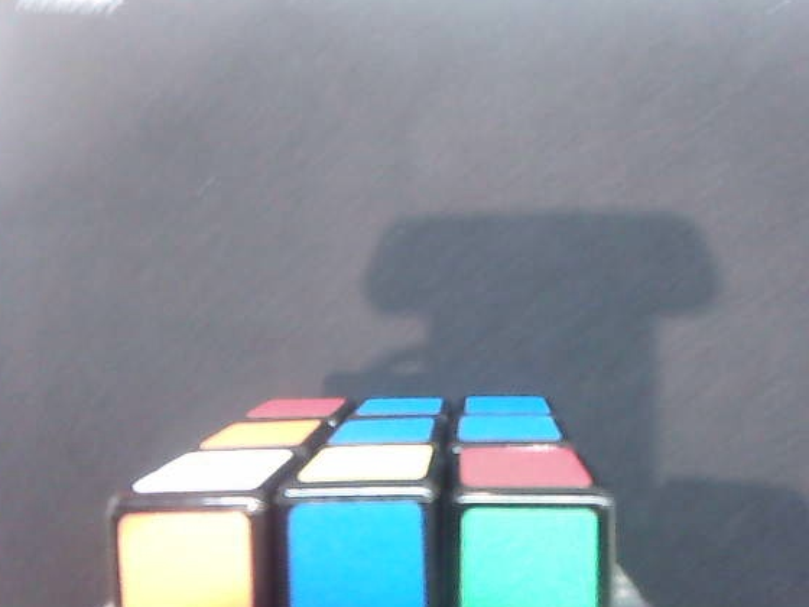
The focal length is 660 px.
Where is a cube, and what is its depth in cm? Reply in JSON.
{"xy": [191, 526], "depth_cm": 7.7}
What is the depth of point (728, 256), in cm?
15.5
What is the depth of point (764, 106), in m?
0.160
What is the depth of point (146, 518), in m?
0.077
